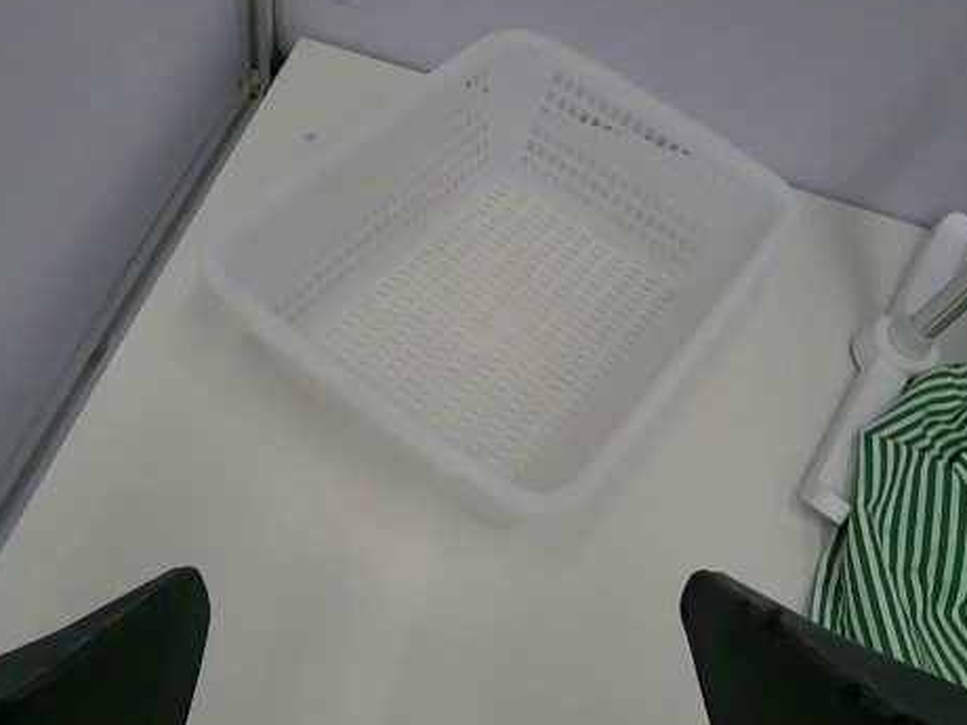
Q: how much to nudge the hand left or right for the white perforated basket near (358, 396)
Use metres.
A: For the white perforated basket: 0.055 m to the left.
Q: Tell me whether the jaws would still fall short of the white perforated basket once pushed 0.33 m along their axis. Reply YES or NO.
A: NO
